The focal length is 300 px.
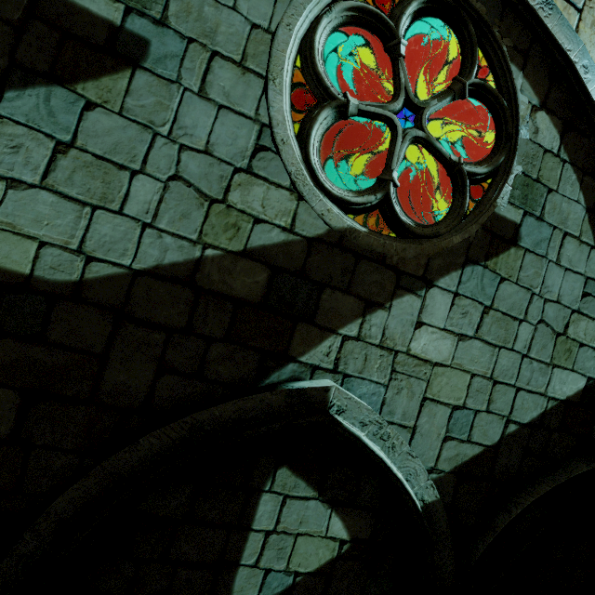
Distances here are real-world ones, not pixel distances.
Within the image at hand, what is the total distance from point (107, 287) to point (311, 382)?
1.96m

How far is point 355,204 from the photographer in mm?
3020

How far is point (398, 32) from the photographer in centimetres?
300

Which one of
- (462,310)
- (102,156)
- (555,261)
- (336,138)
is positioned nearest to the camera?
(102,156)

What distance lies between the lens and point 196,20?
2496mm

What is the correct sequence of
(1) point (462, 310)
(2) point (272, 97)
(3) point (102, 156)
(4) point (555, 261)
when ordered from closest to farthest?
(3) point (102, 156), (2) point (272, 97), (1) point (462, 310), (4) point (555, 261)

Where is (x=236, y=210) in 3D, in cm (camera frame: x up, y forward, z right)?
(78, 266, -54)

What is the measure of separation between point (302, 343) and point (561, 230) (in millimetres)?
3486

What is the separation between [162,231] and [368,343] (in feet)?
7.24

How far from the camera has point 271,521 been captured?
2.77m

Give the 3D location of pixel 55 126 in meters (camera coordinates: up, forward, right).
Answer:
(1.31, 2.29, -1.87)

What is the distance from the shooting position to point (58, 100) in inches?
90.0

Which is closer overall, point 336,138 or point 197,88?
point 197,88

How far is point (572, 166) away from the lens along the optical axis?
142 inches

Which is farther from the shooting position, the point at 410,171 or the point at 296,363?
the point at 410,171

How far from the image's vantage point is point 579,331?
12.5 feet

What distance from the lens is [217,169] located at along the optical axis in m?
2.60

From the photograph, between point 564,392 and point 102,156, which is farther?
point 564,392

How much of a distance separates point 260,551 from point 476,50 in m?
5.57

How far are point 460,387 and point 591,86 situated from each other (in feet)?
12.7

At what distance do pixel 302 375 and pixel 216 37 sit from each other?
122 inches

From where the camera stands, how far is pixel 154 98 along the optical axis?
2453 millimetres

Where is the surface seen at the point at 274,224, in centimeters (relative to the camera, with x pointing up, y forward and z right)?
(68, 275, -21)
